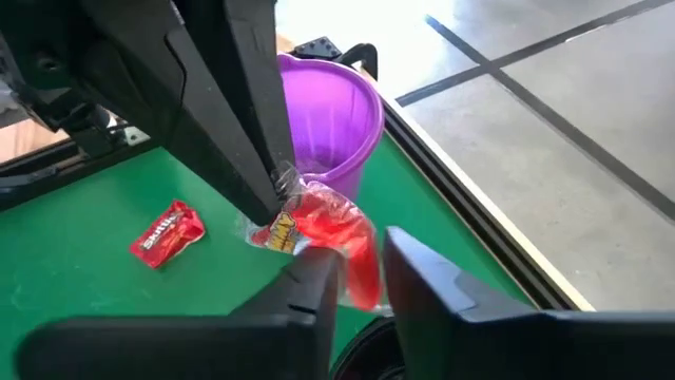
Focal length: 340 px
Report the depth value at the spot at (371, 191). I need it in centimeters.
42.4 cm
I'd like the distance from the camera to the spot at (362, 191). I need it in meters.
0.425 m
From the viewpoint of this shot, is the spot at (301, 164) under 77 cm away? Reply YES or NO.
YES
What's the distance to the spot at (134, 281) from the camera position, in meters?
0.382 m
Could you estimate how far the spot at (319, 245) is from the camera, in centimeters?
9.1 cm
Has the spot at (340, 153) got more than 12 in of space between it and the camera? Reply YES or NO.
YES
